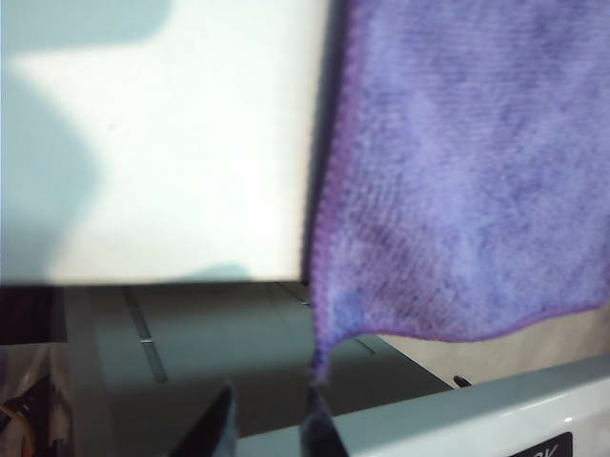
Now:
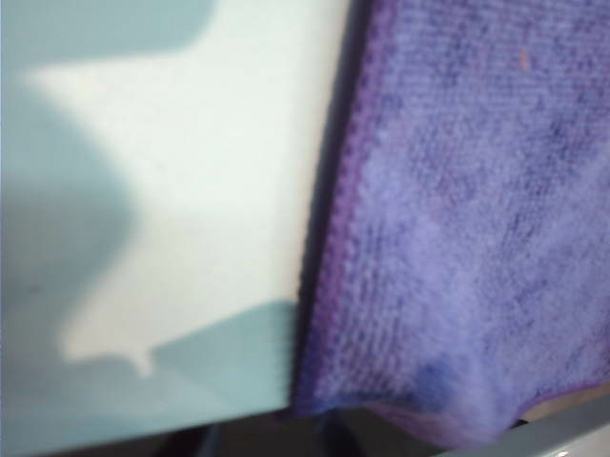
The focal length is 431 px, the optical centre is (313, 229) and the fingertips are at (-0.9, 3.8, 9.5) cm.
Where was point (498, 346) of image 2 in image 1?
[497, 244]
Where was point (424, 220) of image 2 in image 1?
[421, 95]
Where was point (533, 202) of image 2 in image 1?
[522, 94]
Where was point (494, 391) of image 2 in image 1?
[491, 285]
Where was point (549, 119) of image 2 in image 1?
[533, 13]
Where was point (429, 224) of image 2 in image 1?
[426, 100]
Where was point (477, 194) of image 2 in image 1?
[469, 77]
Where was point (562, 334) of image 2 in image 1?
[561, 245]
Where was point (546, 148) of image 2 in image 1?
[532, 41]
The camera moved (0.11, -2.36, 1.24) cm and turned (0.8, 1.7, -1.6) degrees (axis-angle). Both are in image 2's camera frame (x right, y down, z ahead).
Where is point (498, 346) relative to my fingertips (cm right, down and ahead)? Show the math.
Same point in image 1: (497, 244)
Lens distortion: small
Corrected for the turn = (497, 244) rotated by (-0.8, -1.7, 1.6) degrees = (482, 255)
Shift in y = 255 - 346 = -91 px
Pixels from centre = 255 - 229 = 26 px
Depth = (focal length * move down - pixels from centre * move ahead) / shift = (431 * (-2.36) - 26 * 1.24) / (-91) = (-1017.16 - 32.24) / (-91) = -1049.4 / (-91) = 11.5 cm
Right of the camera = (x - centre x) * depth / focal length = (498 - 313) * 11.5 / 431 = 4.9 cm
Down from the camera = (y - centre y) * depth / focal length = (346 - 229) * 11.5 / 431 = 3.1 cm
From the fingertips = (right, down, depth) - fingertips = (4.9, 3.1, 11.5) - (-0.9, 3.8, 9.5) = (5.8, -0.7, 2.0) cm
Between the fingers? no
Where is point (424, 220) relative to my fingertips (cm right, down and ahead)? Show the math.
Same point in image 1: (421, 95)
Lens distortion: small
Corrected for the turn = (421, 95) rotated by (-0.8, -1.7, 1.6) degrees = (411, 105)
Shift in y = 105 - 220 = -115 px
Pixels from centre = 105 - 229 = -124 px
Depth = (focal length * move down - pixels from centre * move ahead) / shift = (431 * (-2.36) - (-124) * 1.24) / (-115) = (-1017.16 - (-153.76)) / (-115) = -863.4 / (-115) = 7.5 cm
Right of the camera = (x - centre x) * depth / focal length = (424 - 313) * 7.5 / 431 = 1.9 cm
Down from the camera = (y - centre y) * depth / focal length = (220 - 229) * 7.5 / 431 = -0.2 cm
From the fingertips = (right, down, depth) - fingertips = (1.9, -0.2, 7.5) - (-0.9, 3.8, 9.5) = (2.8, -4.0, -2.0) cm
Between the fingers? no
